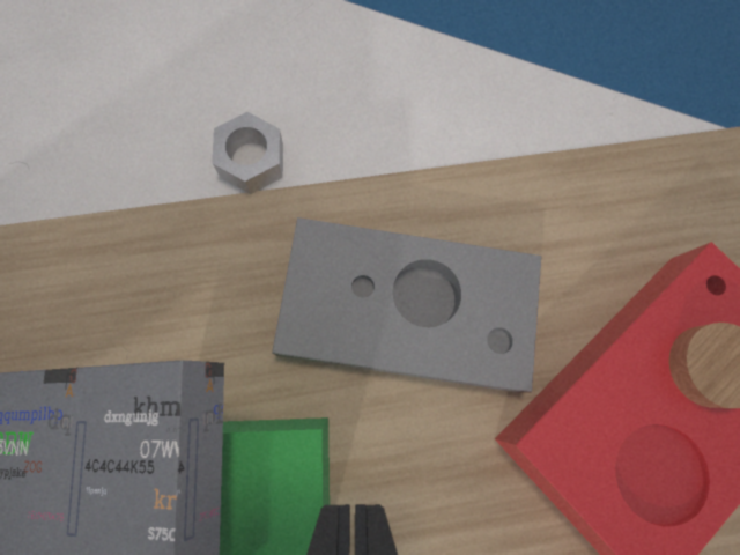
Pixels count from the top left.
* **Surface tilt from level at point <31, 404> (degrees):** 26
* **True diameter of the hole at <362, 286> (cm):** 1.1
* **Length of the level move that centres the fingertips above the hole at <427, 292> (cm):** 7.8
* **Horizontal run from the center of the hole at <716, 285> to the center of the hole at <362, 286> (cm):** 16.0
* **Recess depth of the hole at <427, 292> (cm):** 1.5
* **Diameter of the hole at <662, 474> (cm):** 4.0
